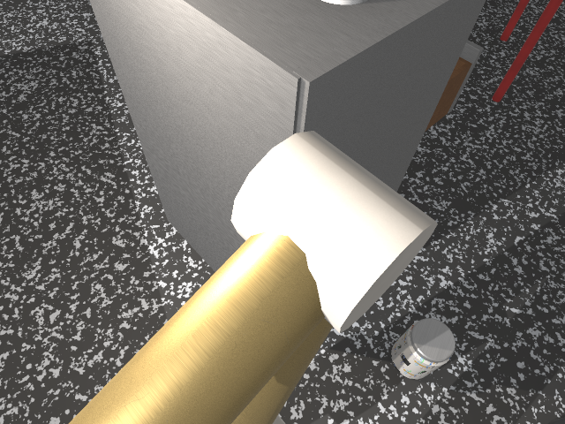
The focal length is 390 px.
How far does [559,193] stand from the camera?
1.067 metres

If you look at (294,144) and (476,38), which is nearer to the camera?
(294,144)

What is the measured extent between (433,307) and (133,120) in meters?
0.723

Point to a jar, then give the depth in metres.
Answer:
[423,348], 0.681 metres

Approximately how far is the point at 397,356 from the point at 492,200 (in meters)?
0.536

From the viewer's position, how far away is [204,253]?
86.9 cm

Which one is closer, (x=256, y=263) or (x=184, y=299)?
(x=256, y=263)

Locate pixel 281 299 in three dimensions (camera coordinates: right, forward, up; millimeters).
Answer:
(-1, 215, -48)

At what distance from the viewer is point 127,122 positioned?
115.0cm

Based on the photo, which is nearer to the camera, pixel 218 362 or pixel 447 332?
pixel 218 362

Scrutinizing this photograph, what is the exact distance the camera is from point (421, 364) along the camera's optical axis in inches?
27.38

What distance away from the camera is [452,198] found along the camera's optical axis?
1042mm

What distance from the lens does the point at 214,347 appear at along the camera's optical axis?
20.7 centimetres

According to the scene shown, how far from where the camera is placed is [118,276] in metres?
0.874

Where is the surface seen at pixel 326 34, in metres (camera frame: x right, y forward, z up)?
(0.037, 0.332, 0.149)

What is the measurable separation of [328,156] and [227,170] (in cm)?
28.1

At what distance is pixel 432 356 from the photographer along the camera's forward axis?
0.674m

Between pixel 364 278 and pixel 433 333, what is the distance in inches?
22.57
